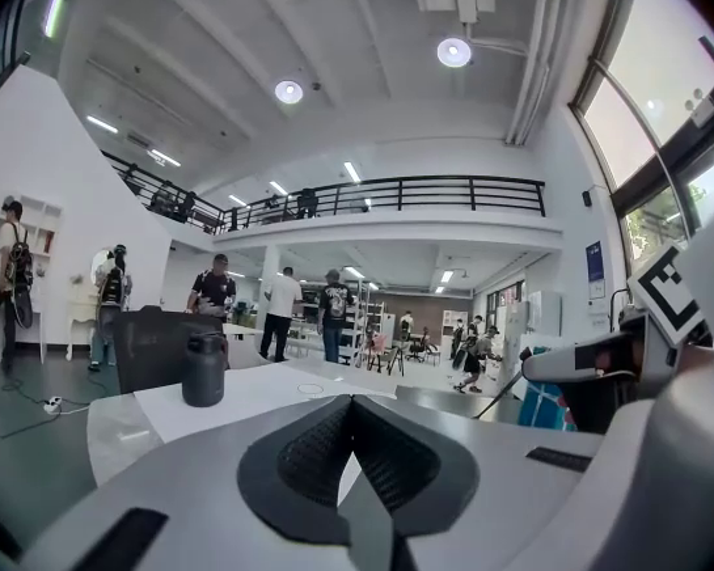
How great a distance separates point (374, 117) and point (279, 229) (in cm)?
333.3

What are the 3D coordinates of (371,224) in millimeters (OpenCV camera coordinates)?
(239, -1012, 3221)

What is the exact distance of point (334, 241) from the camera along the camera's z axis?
3503 millimetres

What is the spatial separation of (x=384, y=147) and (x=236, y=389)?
5.090 metres

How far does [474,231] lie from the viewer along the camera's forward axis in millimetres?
2705

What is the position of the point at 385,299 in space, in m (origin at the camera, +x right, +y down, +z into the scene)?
(1.006, 0.477, 6.848)

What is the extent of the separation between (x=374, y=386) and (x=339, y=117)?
5580 mm

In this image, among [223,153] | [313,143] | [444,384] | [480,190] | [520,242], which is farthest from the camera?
[223,153]

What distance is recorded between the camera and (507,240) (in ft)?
8.321

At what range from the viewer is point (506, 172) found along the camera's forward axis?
3053 millimetres

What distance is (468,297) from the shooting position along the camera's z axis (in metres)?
5.923

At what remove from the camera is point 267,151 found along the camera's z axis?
476.9 cm

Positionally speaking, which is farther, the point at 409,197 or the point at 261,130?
the point at 261,130

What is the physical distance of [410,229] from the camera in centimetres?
301.7

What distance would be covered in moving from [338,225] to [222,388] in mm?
3231

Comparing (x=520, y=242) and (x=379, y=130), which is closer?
(x=520, y=242)

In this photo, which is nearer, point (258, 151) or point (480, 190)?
point (480, 190)

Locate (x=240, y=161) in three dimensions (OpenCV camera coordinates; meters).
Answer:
(-3.567, -3.918, 5.111)

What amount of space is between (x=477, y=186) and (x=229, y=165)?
6915mm

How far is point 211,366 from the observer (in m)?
0.452

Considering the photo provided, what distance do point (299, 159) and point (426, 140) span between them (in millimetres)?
3042

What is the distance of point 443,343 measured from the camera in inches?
237.07

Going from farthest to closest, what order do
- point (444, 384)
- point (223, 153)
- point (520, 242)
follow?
point (223, 153)
point (444, 384)
point (520, 242)
